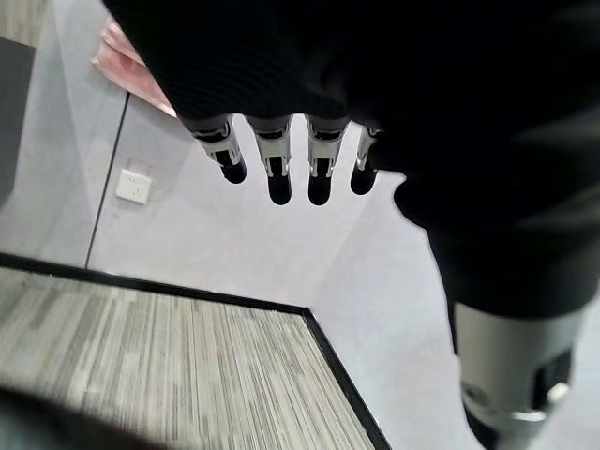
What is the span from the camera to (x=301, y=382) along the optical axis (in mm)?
911

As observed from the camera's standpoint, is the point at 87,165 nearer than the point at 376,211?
Yes

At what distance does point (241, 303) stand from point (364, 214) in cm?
54.2

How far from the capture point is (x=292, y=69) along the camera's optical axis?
0.06 metres

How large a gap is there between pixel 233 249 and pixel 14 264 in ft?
1.76

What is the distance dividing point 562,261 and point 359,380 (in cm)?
87.2

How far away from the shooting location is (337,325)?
961 mm

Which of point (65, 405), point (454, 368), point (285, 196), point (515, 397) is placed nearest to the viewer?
point (515, 397)

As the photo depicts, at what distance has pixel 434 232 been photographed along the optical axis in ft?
0.22

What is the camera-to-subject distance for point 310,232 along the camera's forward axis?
1.01 m

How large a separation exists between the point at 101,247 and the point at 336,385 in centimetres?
78.3

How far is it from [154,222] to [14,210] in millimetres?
290

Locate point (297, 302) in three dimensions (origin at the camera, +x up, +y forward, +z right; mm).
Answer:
(-231, 1121, -33)

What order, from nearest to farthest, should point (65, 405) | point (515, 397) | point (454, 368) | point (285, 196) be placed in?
point (515, 397)
point (285, 196)
point (65, 405)
point (454, 368)

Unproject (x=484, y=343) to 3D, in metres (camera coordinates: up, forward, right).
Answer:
(-0.022, 0.063, 0.038)

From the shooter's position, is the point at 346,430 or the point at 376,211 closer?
the point at 346,430

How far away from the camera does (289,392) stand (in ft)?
2.81

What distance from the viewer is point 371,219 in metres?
1.02

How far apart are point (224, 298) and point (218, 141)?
929mm

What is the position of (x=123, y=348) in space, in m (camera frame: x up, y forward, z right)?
(-0.258, 0.717, -0.445)

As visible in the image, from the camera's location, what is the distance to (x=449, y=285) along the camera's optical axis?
68mm

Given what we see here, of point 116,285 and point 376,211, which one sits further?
point 376,211

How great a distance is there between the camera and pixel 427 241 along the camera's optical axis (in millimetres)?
817
